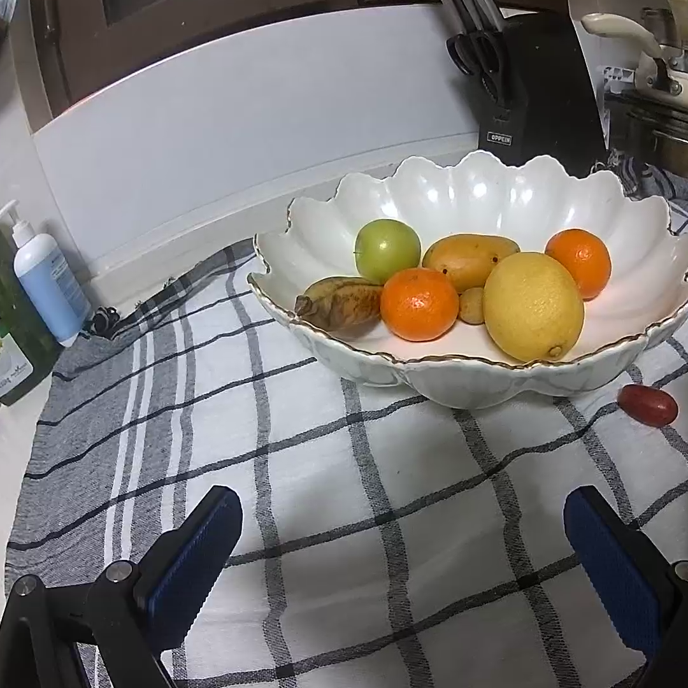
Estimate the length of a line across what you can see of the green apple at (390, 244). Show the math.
Physical span: about 4.8 cm
Edges: (355, 264), (415, 232)
Span in the image = sqrt((415 - 355)^2 + (264 - 232)^2) = 68 px
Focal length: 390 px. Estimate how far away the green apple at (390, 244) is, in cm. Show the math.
Depth = focal length * physical span / span in the image = 390 * 4.8 / 68 = 27.5 cm
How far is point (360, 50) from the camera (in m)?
0.326
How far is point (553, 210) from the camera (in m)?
0.300
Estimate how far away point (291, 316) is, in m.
0.171
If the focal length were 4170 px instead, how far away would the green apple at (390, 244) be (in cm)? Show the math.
Depth = focal length * physical span / span in the image = 4170 * 4.8 / 68 = 294.4 cm
